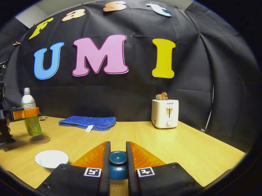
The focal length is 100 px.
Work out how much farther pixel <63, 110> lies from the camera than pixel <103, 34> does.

0.106 m

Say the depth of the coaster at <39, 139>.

0.233 m

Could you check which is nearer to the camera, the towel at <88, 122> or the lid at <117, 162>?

The lid

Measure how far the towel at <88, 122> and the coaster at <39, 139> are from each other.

0.334 m

